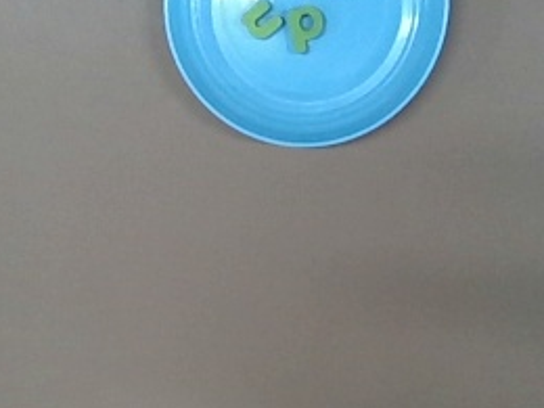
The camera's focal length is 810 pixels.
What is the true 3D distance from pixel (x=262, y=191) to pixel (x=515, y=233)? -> 0.194m
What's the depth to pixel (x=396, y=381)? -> 0.644m
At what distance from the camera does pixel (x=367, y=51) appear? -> 0.589m
